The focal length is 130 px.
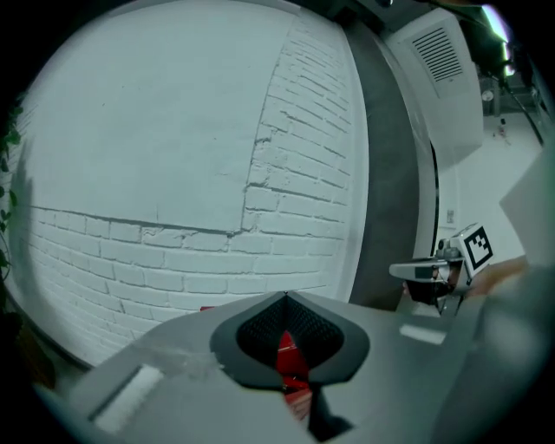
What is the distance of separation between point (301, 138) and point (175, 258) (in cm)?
51.2

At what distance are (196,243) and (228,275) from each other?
4.87 inches

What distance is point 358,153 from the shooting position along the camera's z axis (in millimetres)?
453

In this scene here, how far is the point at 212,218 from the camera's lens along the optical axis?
0.31m

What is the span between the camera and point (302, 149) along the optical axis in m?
0.38

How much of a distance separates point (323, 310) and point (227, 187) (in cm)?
32.7

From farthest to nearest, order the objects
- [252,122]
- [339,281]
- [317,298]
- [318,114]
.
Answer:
[339,281] > [318,114] > [252,122] > [317,298]

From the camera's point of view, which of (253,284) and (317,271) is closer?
(253,284)

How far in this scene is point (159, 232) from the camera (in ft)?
0.87

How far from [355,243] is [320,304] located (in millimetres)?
469

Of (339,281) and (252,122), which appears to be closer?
(252,122)

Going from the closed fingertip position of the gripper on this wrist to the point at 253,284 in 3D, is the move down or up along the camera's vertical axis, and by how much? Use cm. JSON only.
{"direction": "down", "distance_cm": 12.7}

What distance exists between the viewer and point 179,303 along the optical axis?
290mm

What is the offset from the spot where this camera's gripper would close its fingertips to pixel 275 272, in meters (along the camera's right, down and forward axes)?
(-0.021, 0.097, 0.277)

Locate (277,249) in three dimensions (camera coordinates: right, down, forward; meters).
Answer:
(-0.007, 0.076, 0.382)

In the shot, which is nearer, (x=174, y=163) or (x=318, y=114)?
(x=174, y=163)

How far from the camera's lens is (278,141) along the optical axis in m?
0.35

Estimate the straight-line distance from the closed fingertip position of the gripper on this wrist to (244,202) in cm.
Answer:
27.2

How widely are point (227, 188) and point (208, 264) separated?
206mm

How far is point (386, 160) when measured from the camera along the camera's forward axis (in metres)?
0.38

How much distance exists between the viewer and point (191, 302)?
0.997 ft

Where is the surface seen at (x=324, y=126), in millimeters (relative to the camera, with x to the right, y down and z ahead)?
(167, -361, 404)

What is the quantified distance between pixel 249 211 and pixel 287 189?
12.7 centimetres

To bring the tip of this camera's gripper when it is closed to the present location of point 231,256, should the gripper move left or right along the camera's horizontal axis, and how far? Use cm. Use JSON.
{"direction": "left", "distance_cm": 13.9}

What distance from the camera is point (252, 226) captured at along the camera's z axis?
352 mm

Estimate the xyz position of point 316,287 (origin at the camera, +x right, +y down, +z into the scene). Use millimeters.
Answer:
(136, 238, 449)

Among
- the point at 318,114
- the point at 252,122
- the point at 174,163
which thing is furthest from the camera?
the point at 318,114
